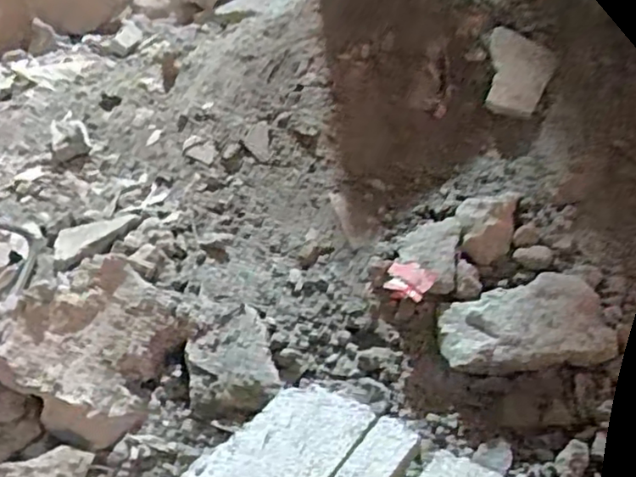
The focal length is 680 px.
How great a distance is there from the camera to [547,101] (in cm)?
74.3

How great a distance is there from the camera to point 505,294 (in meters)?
0.631

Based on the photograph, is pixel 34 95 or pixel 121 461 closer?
pixel 121 461

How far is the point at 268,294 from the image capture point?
699 mm

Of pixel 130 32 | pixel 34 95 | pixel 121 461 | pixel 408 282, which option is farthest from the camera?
pixel 130 32

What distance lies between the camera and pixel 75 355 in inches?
23.92

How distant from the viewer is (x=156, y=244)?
727 mm

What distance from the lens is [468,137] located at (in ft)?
2.481

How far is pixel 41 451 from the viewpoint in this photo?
0.566 metres

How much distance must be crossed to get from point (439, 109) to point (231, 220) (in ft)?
0.893

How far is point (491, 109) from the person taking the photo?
0.747m

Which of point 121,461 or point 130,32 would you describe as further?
point 130,32

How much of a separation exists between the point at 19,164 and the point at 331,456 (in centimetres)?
67.1

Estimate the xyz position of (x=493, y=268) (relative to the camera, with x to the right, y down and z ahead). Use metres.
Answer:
(0.171, 0.029, 0.658)

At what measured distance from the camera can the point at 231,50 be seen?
0.965 metres

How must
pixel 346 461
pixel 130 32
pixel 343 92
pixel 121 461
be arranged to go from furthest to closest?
1. pixel 130 32
2. pixel 343 92
3. pixel 121 461
4. pixel 346 461

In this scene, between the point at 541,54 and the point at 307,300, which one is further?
the point at 541,54

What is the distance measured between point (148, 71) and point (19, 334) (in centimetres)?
59.0

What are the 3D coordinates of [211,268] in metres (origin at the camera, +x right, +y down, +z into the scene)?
(-0.112, 0.032, 0.712)

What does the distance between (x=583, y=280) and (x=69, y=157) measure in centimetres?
66.0

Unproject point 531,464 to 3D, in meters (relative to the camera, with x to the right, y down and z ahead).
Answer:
(0.178, 0.188, 0.562)

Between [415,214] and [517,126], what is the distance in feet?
0.502

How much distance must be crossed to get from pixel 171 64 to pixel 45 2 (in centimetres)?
39.9
